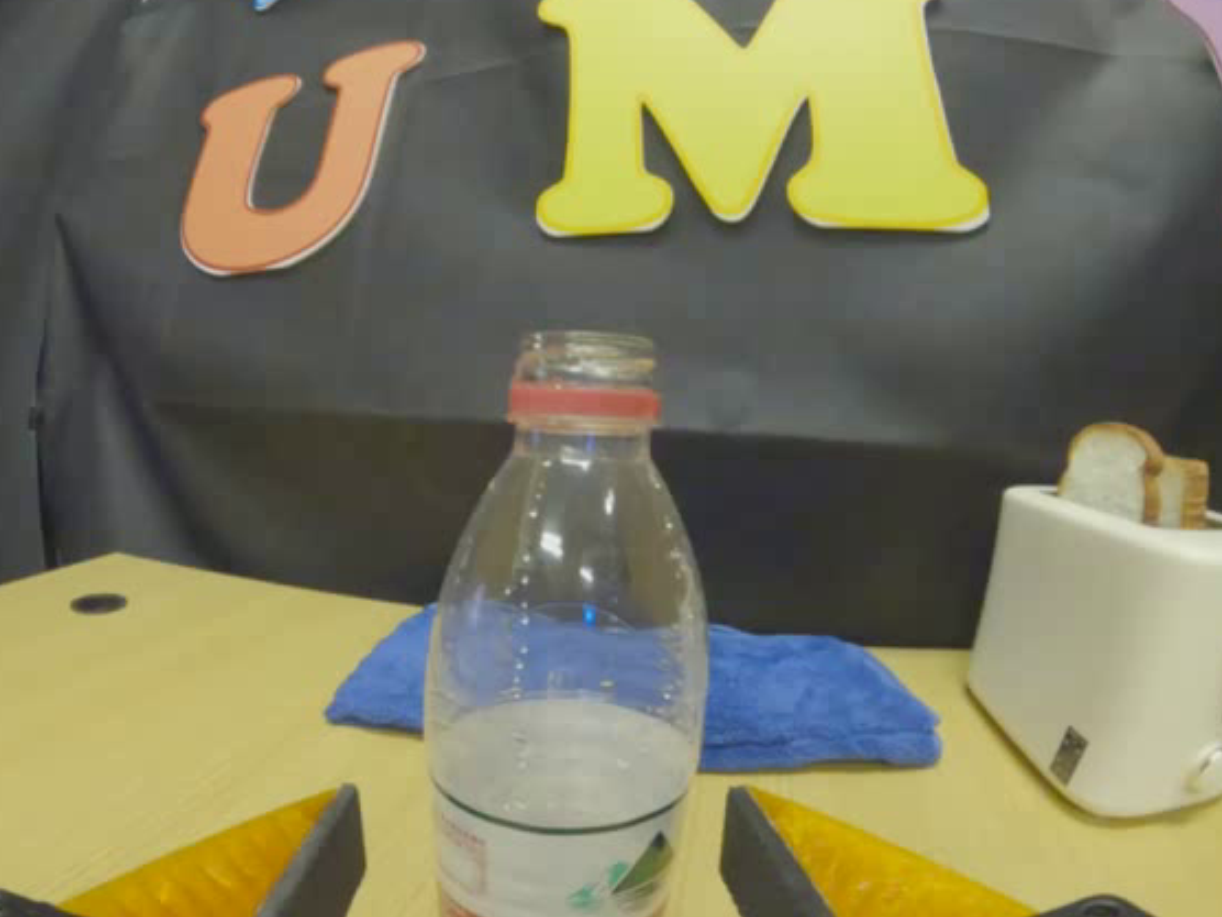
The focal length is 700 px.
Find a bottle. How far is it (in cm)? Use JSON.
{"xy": [561, 704], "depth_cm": 12.5}
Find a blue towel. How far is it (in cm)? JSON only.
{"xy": [805, 700], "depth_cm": 40.4}
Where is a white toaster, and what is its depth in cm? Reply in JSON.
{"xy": [1137, 623], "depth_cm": 24.5}
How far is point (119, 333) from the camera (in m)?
0.796
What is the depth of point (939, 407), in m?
0.458
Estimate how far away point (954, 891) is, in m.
0.087
